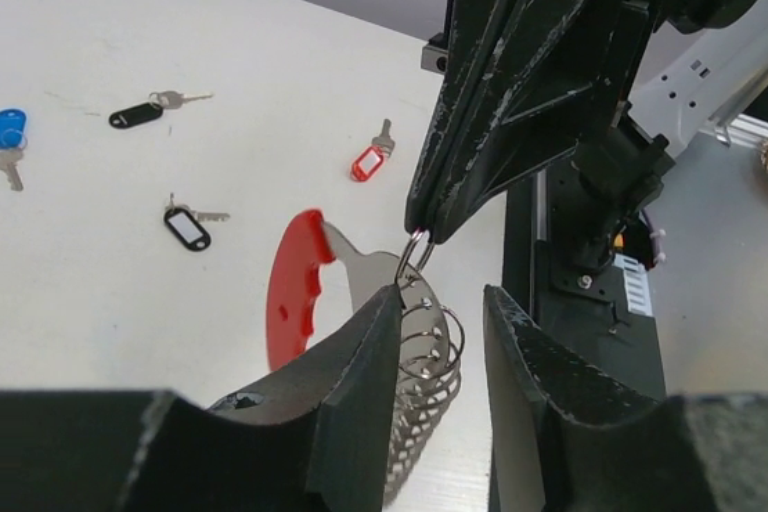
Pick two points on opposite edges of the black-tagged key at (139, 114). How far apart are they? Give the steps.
Real span ≈ 4.7 cm
Endpoints: (110, 124), (161, 108)
Span in the image = √((161 − 110)² + (124 − 108)²) = 53 px
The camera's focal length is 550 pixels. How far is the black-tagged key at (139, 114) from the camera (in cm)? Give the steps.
Depth = focal length × real span ÷ span in the image = 550 × 4.7 ÷ 53 = 48.8 cm
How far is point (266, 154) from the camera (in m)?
0.54
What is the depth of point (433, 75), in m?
0.69
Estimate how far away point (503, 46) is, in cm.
14.7
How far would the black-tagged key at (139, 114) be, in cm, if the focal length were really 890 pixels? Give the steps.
Depth = focal length × real span ÷ span in the image = 890 × 4.7 ÷ 53 = 78.9 cm
